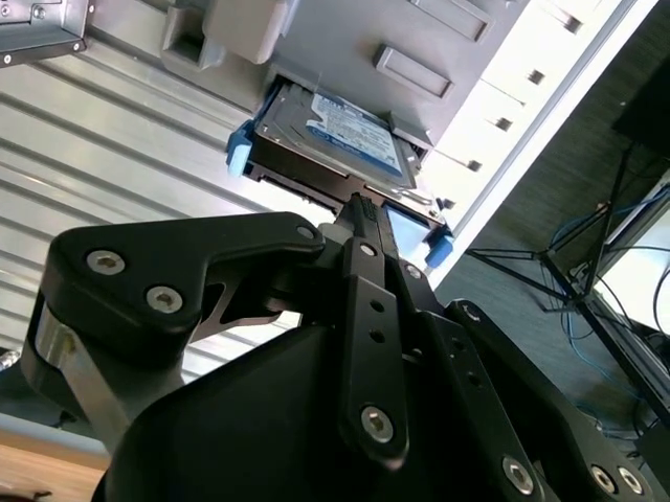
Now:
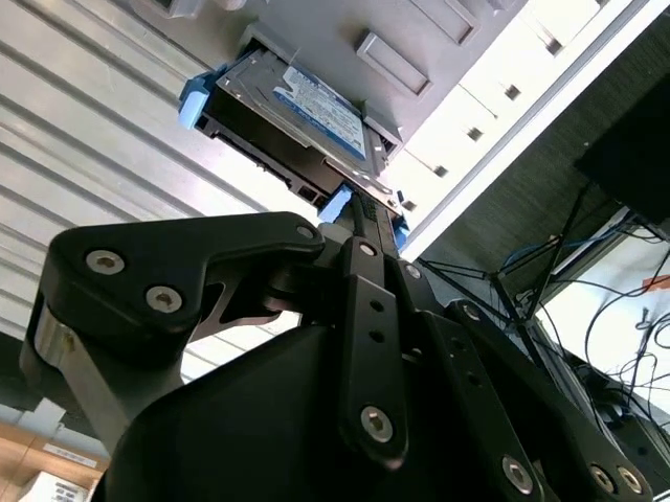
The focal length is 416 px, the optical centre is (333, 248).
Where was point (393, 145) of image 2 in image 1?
[424, 151]
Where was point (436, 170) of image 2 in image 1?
[469, 165]
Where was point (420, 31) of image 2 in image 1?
[434, 37]
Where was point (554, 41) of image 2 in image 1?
[572, 19]
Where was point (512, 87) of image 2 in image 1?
[535, 71]
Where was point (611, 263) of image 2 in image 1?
[668, 223]
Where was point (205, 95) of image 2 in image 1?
[249, 146]
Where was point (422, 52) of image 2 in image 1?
[439, 56]
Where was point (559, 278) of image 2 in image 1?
[614, 247]
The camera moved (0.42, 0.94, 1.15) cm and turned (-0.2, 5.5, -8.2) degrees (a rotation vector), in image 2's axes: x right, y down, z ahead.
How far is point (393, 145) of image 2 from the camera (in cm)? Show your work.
Same point in image 1: (424, 151)
Lens distortion: small
Corrected for the turn = (424, 151) rotated by (0.2, -5.5, 8.2) degrees = (396, 162)
Disparity in y = 162 - 145 = 17 px
Pixels from centre = 162 - 248 = -86 px
Depth = (focal length × move down - pixels from centre × move ahead) / disparity = (416 × 0.94 - (-86) × 1.15) / 17 = (391.04 - (-98.9)) / 17 = 489.94 / 17 = 28.8 cm
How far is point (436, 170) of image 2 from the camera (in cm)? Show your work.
Same point in image 1: (469, 165)
Lens distortion: small
Corrected for the turn = (469, 165) rotated by (0.2, -5.5, 8.2) degrees = (436, 183)
Disparity in y = 183 - 170 = 13 px
Pixels from centre = 183 - 248 = -65 px
Depth = (focal length × move down - pixels from centre × move ahead) / disparity = (416 × 0.94 - (-65) × 1.15) / 13 = (391.04 - (-74.75)) / 13 = 465.79 / 13 = 35.8 cm
